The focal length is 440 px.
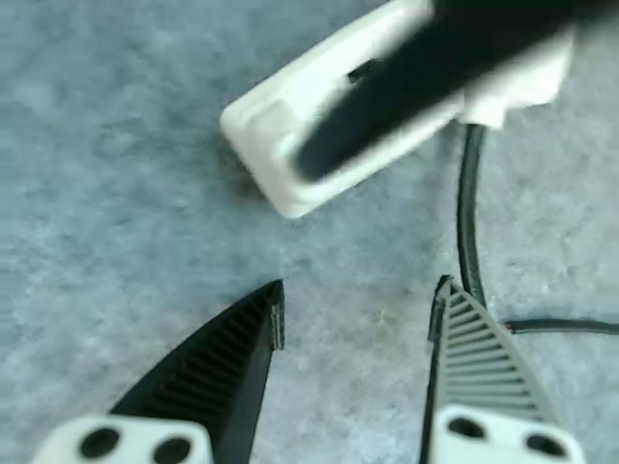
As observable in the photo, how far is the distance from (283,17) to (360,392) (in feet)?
0.353

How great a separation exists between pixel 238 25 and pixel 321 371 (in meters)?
0.097

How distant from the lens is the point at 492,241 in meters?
0.135

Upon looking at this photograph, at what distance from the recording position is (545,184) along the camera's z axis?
0.136 metres

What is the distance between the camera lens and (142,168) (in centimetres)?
10.8

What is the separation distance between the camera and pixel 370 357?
0.435 ft

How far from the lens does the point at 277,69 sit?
0.363 feet

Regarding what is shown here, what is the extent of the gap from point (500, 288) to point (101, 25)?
13.2 centimetres

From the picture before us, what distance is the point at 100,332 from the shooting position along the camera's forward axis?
113mm

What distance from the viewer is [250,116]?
0.091 meters

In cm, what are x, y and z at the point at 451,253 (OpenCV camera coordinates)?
(4.3, 0.7, 13.2)

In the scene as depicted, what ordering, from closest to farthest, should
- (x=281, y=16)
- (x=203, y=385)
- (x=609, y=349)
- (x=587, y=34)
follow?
(x=203, y=385), (x=281, y=16), (x=587, y=34), (x=609, y=349)

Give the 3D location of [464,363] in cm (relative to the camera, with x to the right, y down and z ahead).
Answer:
(3.2, 2.7, 9.1)

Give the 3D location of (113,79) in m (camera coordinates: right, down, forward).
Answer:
(-0.046, -0.036, 0.103)

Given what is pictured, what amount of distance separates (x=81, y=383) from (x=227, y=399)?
2.08 inches

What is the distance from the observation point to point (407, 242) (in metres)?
0.128

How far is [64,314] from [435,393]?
90 mm

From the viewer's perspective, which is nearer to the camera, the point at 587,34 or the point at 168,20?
the point at 168,20

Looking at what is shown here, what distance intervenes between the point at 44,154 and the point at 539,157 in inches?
5.33

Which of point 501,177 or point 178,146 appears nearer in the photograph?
point 178,146

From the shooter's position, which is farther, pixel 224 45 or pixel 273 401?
pixel 273 401

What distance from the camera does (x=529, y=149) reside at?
132 mm

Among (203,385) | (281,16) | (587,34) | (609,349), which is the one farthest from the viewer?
(609,349)
